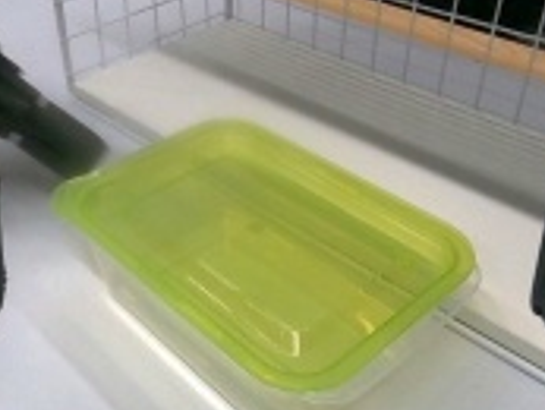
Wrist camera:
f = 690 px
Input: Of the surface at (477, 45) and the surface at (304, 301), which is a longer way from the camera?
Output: surface at (477, 45)
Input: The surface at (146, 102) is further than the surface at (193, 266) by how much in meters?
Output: 0.142
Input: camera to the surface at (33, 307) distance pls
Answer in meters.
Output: 0.305
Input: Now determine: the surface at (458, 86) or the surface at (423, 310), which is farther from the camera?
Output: surface at (458, 86)
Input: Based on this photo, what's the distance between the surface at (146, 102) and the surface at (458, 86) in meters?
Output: 0.210
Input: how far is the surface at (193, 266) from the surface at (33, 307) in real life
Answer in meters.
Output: 0.080
